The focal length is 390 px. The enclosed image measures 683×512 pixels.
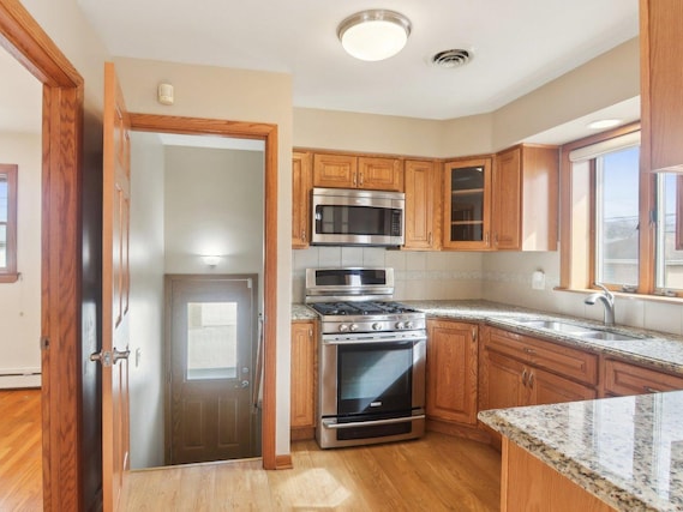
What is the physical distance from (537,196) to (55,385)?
3.12 meters

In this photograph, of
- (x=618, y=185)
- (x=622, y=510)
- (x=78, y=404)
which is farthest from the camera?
(x=618, y=185)

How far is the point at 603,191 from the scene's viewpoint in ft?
9.18

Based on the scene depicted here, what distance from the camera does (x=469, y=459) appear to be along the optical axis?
2.58 metres

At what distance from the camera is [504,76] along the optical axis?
250cm

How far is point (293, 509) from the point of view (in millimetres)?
2024

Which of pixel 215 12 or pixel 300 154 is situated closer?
pixel 215 12

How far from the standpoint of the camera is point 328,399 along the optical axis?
2.65 metres

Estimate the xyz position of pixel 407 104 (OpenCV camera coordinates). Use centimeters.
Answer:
(50, -115, 297)

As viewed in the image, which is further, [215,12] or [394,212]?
[394,212]

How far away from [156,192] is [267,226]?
6.11ft

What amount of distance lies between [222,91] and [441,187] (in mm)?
1903

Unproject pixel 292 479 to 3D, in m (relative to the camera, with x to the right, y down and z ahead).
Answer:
(-0.30, 1.33, 2.30)

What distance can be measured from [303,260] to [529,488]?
2.57m

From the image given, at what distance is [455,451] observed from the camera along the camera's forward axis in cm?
270

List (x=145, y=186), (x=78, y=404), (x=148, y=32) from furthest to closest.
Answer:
(x=145, y=186) → (x=148, y=32) → (x=78, y=404)

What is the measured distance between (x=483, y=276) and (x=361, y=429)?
187 cm

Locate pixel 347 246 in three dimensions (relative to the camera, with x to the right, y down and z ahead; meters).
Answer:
(0.05, -0.08, 3.28)

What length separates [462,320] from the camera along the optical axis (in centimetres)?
282

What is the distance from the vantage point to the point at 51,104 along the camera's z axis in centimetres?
159

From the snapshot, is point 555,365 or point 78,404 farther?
point 555,365

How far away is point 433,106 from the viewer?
2.99m

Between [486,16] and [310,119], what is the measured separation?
148 cm
